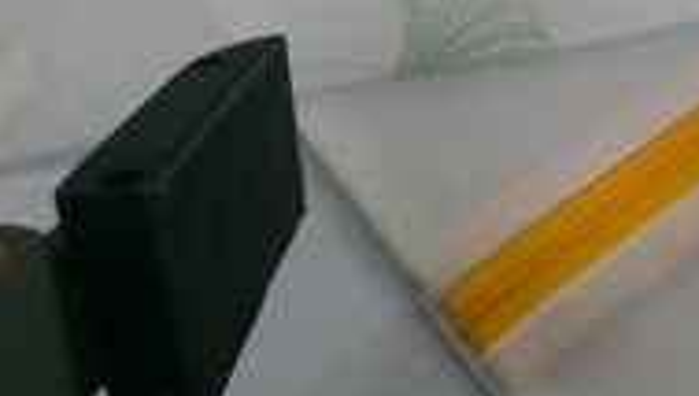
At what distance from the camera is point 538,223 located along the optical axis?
5.74 inches

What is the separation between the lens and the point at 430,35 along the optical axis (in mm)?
169

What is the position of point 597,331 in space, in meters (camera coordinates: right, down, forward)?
(0.042, 0.023, 0.136)

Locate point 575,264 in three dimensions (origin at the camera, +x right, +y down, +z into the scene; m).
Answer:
(0.040, 0.012, 0.141)

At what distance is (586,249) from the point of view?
0.14 meters

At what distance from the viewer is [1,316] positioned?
0.242 feet

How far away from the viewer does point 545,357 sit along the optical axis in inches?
5.33

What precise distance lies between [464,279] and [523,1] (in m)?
0.06

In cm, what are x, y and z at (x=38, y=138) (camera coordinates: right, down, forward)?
(-6.1, -1.3, 17.6)

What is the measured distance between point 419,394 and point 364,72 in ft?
0.22

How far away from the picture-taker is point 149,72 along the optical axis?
7.05 inches

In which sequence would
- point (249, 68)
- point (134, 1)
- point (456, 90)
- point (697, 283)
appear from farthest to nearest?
point (134, 1)
point (456, 90)
point (697, 283)
point (249, 68)

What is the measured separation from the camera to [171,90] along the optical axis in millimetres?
95

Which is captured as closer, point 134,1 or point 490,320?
point 490,320

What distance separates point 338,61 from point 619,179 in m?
0.06

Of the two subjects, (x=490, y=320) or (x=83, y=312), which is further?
(x=490, y=320)

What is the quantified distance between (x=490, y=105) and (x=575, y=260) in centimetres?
3.7

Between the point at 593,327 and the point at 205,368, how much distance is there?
0.245 ft

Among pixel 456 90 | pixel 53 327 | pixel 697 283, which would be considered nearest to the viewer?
pixel 53 327

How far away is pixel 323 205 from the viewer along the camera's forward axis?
15.8 cm

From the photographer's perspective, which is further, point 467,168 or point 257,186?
point 467,168

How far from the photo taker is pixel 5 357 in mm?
70

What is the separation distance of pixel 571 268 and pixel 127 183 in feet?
0.28
